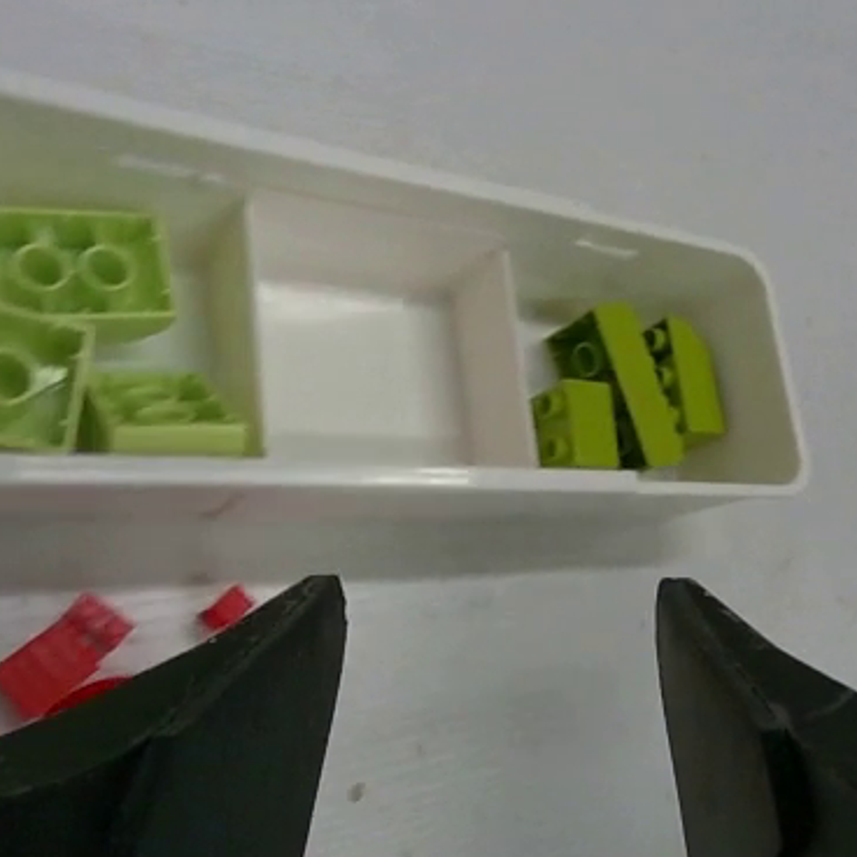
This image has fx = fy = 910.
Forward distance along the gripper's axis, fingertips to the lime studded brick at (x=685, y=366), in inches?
It's 7.1 inches.
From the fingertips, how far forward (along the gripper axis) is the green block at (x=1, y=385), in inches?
2.6 inches ahead.
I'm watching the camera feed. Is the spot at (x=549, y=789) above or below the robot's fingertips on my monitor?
The spot at (x=549, y=789) appears below the robot's fingertips in the frame.
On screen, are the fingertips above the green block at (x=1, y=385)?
No.
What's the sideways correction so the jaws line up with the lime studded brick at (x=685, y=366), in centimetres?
About 6.0 centimetres right, I think.
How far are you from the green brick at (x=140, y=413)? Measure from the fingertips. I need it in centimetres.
Roughly 12.8 centimetres.
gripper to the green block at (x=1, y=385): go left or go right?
Left, no doubt.
